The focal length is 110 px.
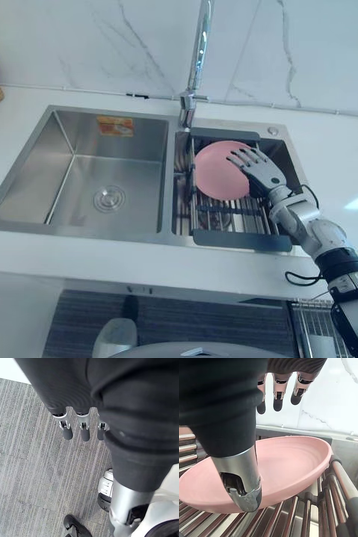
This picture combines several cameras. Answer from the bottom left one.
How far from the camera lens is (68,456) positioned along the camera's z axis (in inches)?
24.90

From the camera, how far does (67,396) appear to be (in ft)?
0.291

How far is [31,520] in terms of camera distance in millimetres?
652

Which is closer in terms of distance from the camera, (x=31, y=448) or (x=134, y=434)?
(x=134, y=434)

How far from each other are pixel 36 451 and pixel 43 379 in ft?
2.081

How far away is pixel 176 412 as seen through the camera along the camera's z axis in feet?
0.184

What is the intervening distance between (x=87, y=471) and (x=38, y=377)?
0.566 metres

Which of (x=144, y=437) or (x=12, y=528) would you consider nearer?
(x=144, y=437)

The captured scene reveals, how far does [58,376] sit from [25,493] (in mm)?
732

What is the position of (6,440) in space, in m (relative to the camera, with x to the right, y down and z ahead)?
(-0.450, -0.036, 0.681)

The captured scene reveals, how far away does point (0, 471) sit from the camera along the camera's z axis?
0.679 meters

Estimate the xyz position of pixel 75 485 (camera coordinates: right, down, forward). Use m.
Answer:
(-0.072, 0.209, 0.624)

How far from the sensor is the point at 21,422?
0.675 metres

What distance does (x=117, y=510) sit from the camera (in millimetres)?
120

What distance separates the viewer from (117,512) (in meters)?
0.122

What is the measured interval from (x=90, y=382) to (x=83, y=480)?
0.599 m

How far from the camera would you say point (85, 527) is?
23.93 inches

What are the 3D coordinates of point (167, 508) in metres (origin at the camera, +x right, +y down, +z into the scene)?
(0.104, 0.081, 0.137)

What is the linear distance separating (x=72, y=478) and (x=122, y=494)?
1.829 feet

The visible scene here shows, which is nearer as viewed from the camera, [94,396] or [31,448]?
[94,396]

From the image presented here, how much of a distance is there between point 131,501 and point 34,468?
653mm
